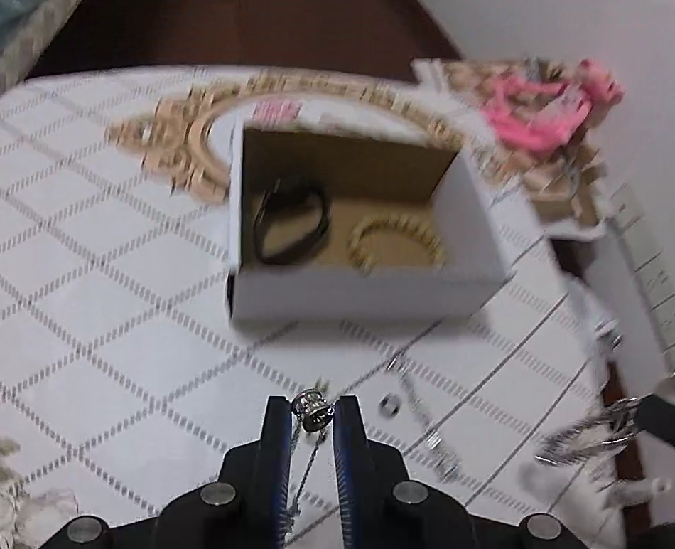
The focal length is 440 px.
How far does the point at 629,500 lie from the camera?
0.65 metres

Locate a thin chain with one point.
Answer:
(302, 476)

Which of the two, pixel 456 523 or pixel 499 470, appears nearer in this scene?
pixel 456 523

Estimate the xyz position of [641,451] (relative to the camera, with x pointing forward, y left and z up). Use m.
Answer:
(0.712, -0.661, -0.364)

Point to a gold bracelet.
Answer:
(398, 245)

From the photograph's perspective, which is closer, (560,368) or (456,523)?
(456,523)

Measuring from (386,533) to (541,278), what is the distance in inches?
14.10

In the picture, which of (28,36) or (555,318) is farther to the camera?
(28,36)

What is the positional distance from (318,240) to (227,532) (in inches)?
10.77

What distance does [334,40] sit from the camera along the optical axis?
131.3 cm

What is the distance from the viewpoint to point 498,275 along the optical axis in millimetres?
268

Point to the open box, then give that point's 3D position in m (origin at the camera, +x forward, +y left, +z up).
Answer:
[355,302], at (0.275, -0.011, -0.018)

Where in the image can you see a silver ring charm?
[312, 408]

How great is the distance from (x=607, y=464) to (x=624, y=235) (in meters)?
0.67

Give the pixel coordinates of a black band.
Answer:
(291,231)

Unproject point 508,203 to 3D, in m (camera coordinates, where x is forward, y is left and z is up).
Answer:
(0.412, -0.172, 0.072)

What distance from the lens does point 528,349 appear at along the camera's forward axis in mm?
330

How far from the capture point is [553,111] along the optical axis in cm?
80.9

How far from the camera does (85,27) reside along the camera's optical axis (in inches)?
43.58

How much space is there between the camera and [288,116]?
398 millimetres

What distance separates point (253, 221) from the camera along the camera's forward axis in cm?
32.2

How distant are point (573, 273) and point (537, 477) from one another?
80.9cm
